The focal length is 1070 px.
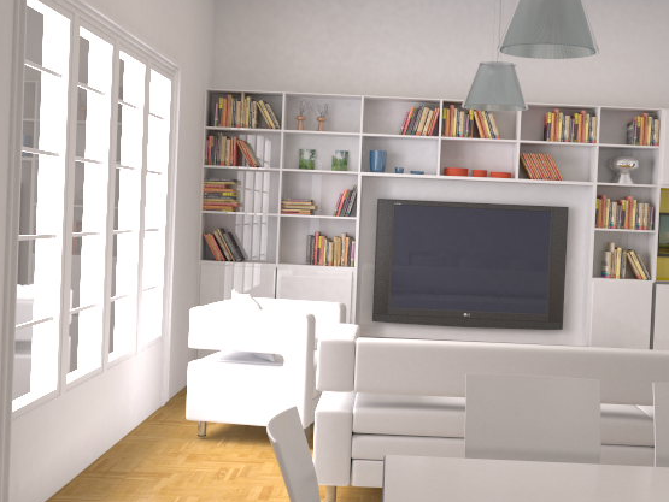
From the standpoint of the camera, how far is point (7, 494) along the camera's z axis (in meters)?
4.69

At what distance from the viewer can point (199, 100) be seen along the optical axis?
8.87 meters

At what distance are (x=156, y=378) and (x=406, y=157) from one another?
3.04 meters

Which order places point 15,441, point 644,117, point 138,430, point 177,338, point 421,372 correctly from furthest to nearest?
1. point 644,117
2. point 177,338
3. point 138,430
4. point 421,372
5. point 15,441

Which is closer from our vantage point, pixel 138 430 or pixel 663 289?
pixel 138 430

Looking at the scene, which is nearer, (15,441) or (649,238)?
(15,441)

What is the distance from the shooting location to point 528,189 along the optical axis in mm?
9275

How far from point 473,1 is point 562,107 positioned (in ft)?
4.03

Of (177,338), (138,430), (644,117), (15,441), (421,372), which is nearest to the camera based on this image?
(15,441)

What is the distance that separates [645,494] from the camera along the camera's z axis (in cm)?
298

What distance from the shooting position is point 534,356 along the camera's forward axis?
206 inches

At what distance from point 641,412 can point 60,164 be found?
10.5 feet

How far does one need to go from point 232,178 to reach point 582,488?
265 inches

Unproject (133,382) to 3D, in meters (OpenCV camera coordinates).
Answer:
(-1.30, 0.85, 7.02)

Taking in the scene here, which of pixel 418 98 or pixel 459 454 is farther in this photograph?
pixel 418 98

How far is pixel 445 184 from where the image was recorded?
9.31 m

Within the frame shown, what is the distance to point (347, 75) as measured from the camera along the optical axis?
941 centimetres

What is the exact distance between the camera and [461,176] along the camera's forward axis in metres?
9.02

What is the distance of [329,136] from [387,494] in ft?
21.9

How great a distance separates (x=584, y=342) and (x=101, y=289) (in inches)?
179

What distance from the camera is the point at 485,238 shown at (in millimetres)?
9227

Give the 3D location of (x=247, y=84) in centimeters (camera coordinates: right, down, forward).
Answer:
(-76, -147, 947)

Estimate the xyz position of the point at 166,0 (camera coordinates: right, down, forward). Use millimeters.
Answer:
(-1162, -1744, 7489)
